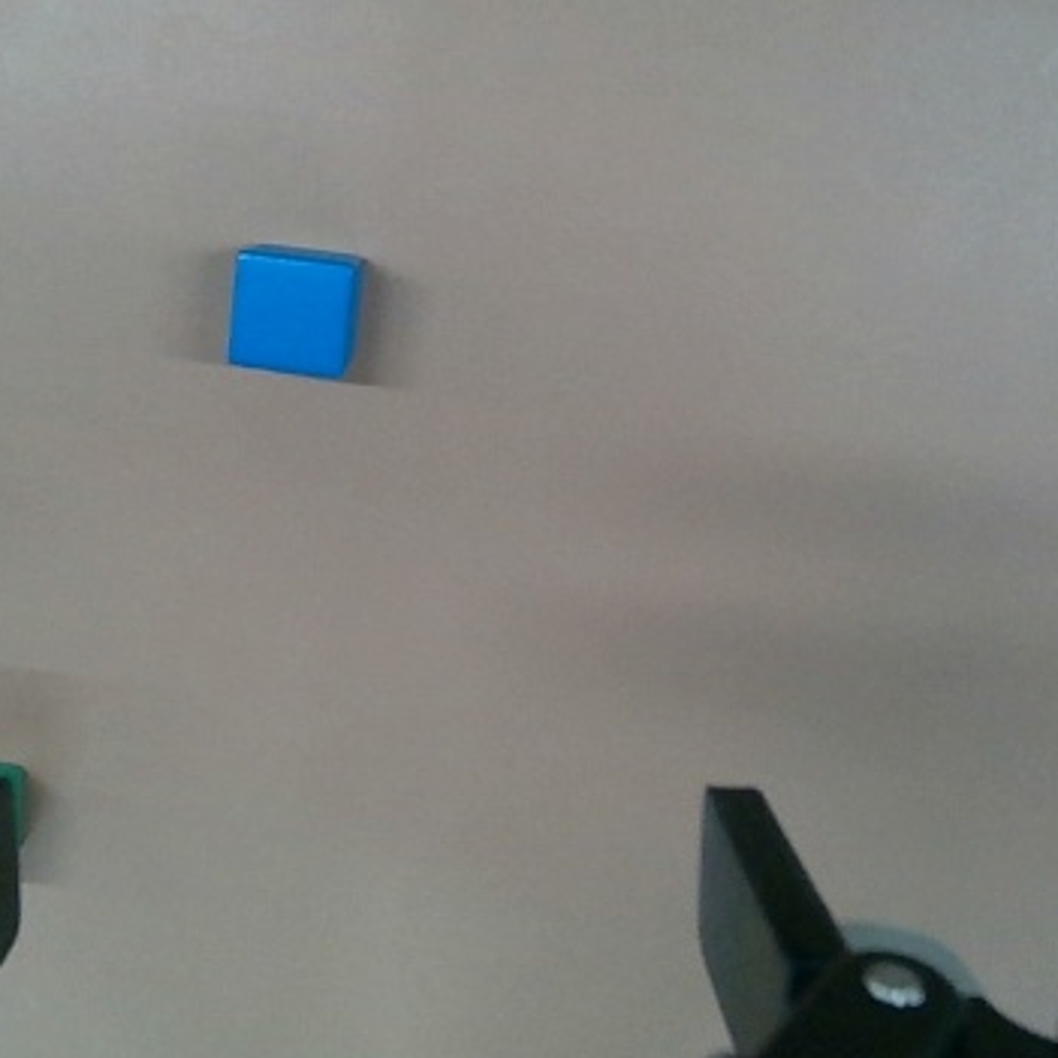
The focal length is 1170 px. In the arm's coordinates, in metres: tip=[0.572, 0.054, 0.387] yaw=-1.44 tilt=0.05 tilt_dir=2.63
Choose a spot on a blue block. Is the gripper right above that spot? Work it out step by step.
Blue block: at (296, 296)
Spot straight below the gripper: (443, 385)
Offset right in the picture: about -0.062 m
Offset up in the picture: about 0.045 m
Picture right, in the arm's axes = (cos(yaw), sin(yaw)) = (cos(-1.44), sin(-1.44)) = (0.130, -0.991)
Picture up, in the arm's axes = (-sin(yaw), cos(yaw)) = (0.991, 0.130)
Move = offset right * picture right + offset up * picture up = -0.062 * (0.130, -0.991) + 0.045 * (0.991, 0.130) = (0.037, 0.067) m
New position = tip + move = (0.572, 0.054) + (0.037, 0.067) = (0.609, 0.121) m
Distance to move = sqrt(0.037^2 + 0.067^2) = 0.077 m
Lined up (within 0.02 m)? 0.077 >= 0.02, so no
